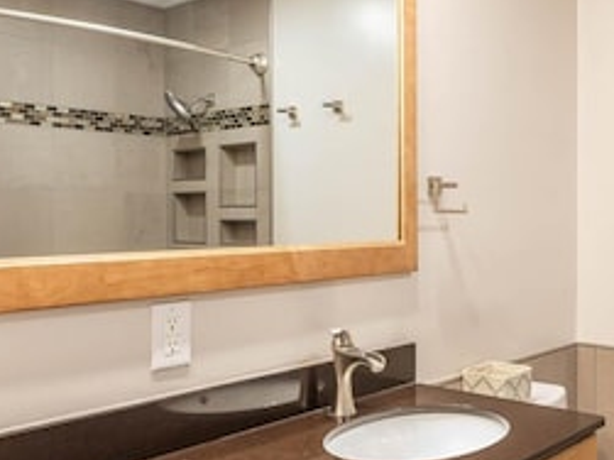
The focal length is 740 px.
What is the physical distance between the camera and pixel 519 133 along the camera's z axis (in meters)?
2.30

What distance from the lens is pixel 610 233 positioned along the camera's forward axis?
2.47m

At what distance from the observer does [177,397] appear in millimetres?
1464

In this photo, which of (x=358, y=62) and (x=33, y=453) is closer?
(x=33, y=453)

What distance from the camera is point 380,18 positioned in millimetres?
1859

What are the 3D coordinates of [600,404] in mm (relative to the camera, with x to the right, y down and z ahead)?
(1039, 620, 2480)

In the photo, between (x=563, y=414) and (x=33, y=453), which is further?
(x=563, y=414)

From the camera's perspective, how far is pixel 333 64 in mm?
1804

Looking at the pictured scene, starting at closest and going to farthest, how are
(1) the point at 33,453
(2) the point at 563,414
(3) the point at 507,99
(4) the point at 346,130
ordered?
1. (1) the point at 33,453
2. (2) the point at 563,414
3. (4) the point at 346,130
4. (3) the point at 507,99

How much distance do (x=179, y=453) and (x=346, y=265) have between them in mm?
558

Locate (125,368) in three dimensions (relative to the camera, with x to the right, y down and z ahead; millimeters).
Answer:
(-312, 248, 1414)

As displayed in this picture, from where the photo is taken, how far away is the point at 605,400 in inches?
97.1

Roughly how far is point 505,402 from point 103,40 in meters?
1.13

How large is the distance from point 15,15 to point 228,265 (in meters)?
0.57

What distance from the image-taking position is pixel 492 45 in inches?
86.1

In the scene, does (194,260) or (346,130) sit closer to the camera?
(194,260)

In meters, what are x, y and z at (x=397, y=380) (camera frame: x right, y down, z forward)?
(0.24, 0.38, 1.87)

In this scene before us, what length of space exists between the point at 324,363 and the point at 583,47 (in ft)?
5.20

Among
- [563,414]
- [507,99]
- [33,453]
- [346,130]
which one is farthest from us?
[507,99]

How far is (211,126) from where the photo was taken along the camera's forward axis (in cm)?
157

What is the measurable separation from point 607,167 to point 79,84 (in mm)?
1811

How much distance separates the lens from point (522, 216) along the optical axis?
7.59 ft

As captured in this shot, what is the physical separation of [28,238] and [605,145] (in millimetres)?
1929
